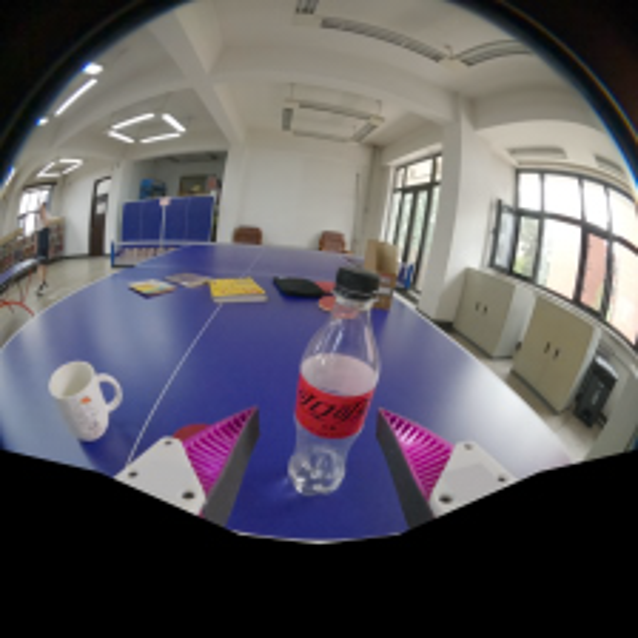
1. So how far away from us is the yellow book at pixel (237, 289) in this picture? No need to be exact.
Looks like 0.90 metres.
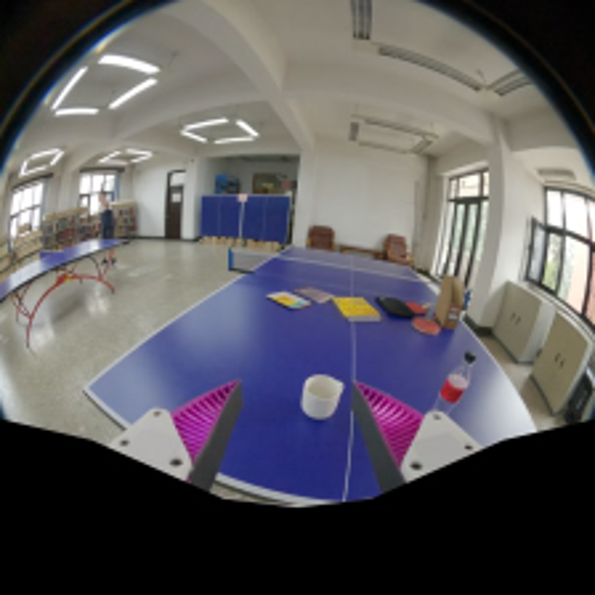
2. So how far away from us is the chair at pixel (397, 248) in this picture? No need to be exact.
Looks like 5.96 metres.
